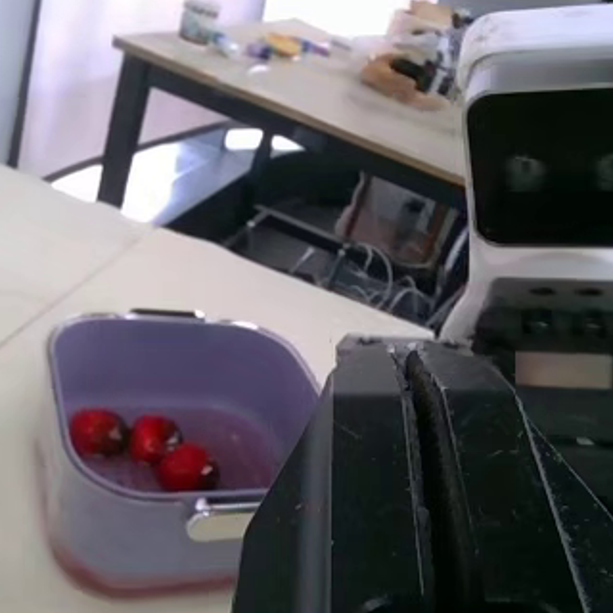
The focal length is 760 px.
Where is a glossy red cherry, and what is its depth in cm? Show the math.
Position in the image: (188, 470)
Edges: (158, 467), (217, 467)
Span in the image = 217 - 158 = 59 px
True span ≈ 3.1 cm
Depth = focal length × true span / span in the image = 760 × 3.1 / 59 = 39.9 cm
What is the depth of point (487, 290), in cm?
17.1
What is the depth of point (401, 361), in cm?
8.8
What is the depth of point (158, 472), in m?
0.401
